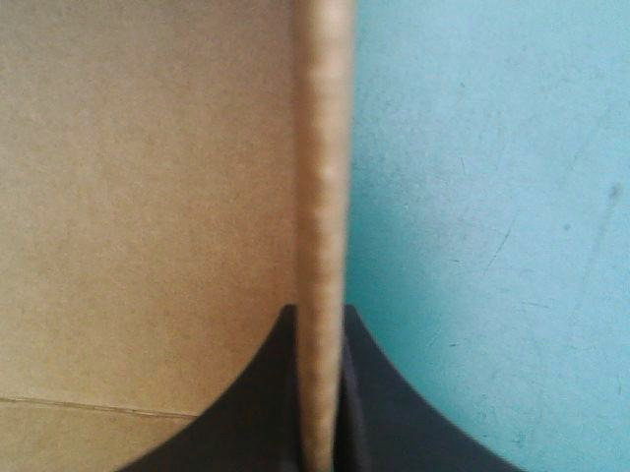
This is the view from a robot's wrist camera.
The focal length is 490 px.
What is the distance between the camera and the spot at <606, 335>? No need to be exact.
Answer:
31 centimetres
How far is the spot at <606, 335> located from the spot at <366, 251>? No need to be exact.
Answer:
16 centimetres
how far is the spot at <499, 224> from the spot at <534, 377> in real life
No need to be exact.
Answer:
10 centimetres
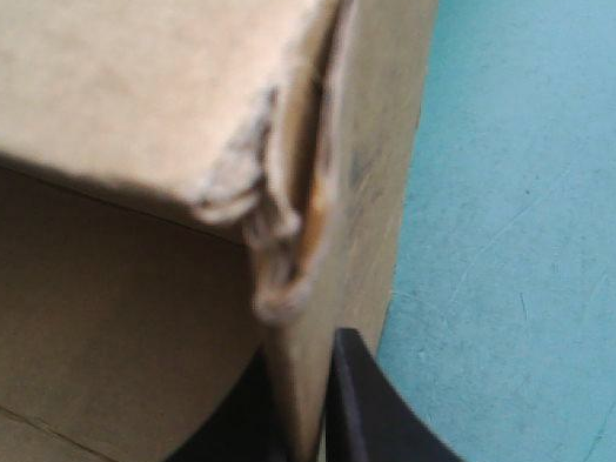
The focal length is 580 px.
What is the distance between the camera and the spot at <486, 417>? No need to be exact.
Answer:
22 centimetres
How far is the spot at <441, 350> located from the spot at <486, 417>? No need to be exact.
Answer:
3 centimetres
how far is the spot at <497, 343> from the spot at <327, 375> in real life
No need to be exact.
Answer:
16 centimetres
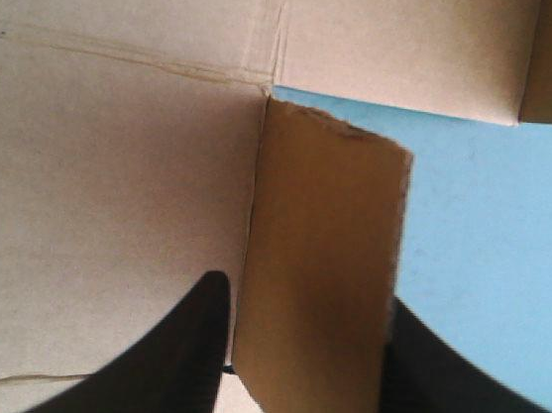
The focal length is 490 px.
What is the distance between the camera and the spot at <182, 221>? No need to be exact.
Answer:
16 centimetres
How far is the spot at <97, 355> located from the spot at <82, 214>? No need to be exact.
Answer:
5 centimetres
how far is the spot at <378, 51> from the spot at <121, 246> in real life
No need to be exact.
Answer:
11 centimetres
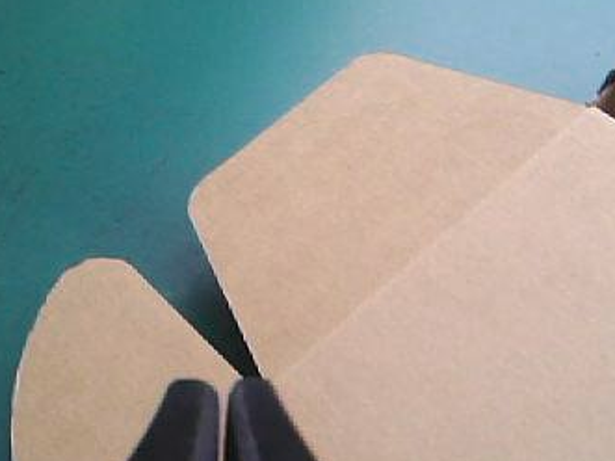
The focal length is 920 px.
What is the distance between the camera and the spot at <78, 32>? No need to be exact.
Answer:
51 centimetres
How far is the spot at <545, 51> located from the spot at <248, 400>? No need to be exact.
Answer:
49 centimetres
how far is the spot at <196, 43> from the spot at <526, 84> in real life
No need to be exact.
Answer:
19 centimetres
